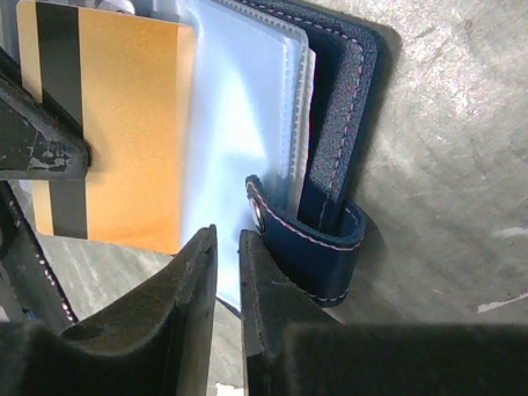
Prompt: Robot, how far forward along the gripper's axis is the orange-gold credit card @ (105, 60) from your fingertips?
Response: 0.043 m

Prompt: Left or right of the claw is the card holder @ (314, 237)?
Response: right

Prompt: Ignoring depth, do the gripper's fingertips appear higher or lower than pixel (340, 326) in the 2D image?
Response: higher

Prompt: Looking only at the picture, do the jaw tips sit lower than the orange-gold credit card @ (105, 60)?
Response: yes

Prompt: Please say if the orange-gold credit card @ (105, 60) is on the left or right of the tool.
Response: left

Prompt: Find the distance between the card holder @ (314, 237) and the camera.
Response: 0.120 m

